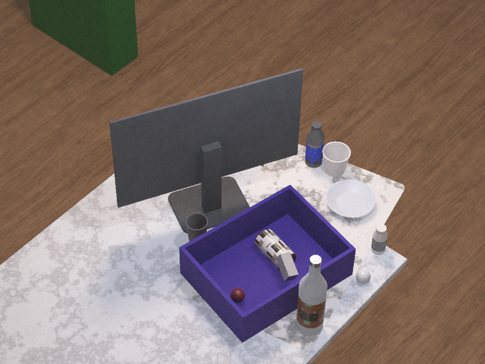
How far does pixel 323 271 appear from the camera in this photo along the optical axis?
348.0cm

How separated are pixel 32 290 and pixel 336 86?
228.0 cm

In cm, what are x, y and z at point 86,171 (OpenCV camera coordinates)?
(-64.4, -4.5, 511.6)

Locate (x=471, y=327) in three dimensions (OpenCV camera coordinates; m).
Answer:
(0.853, 0.543, 4.628)

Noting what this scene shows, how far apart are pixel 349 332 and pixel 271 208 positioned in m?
1.095

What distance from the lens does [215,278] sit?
3586 mm

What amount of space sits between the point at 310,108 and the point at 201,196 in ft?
5.742

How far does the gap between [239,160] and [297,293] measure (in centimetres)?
45.4

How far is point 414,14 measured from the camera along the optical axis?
579.0cm

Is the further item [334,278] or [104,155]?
[104,155]

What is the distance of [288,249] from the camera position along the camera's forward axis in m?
3.581

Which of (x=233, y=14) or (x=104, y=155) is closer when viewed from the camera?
(x=104, y=155)

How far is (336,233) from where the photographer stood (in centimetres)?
355.4

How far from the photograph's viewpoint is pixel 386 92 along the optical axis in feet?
17.868

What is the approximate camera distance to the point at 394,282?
4.762 meters

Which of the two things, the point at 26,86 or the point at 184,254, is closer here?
the point at 184,254

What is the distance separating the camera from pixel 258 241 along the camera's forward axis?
142.30 inches

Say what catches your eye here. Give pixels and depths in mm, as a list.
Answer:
- monitor (206, 146): 3550 mm
- plate (351, 198): 3794 mm
